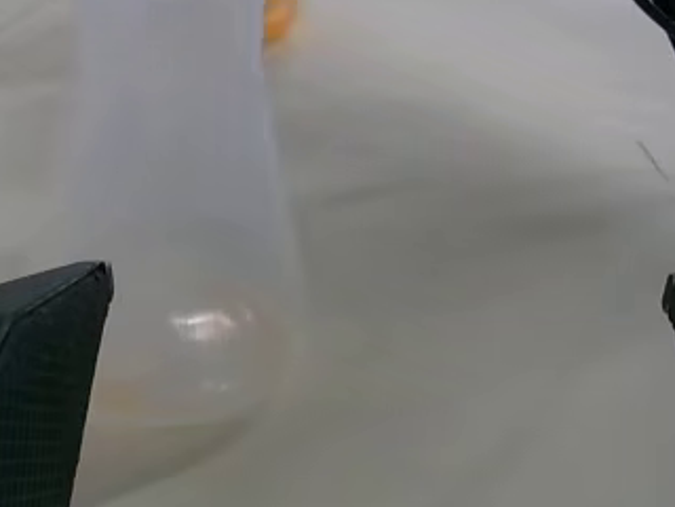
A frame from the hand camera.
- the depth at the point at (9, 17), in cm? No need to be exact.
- 47 cm.
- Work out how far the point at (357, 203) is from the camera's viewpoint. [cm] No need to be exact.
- 33 cm.
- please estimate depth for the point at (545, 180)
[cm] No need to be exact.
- 38 cm.
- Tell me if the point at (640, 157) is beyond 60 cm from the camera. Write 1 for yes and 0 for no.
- 0
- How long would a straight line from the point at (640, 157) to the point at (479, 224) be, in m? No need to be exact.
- 0.12 m.
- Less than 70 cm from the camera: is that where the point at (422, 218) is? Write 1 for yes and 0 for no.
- 1
